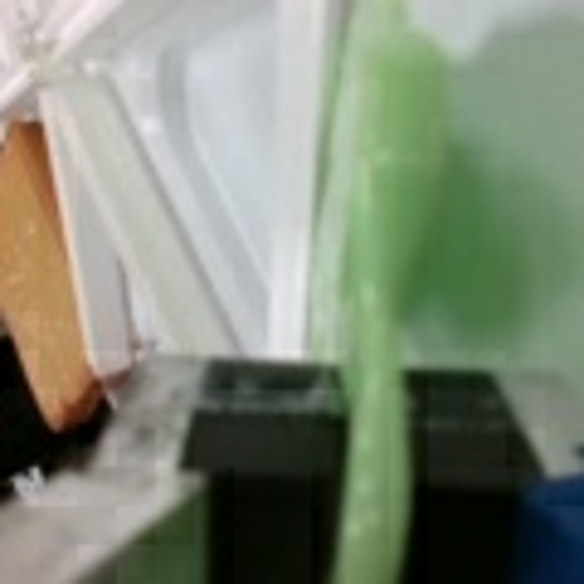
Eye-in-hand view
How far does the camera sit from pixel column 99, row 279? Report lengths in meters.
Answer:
0.185 m
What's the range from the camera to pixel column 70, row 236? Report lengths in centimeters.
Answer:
17.6 cm
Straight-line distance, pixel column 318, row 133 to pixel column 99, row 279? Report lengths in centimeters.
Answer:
10.9 cm
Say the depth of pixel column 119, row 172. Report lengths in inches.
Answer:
5.6 in
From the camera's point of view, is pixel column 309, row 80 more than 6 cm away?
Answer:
yes
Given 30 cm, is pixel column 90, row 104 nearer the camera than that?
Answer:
yes
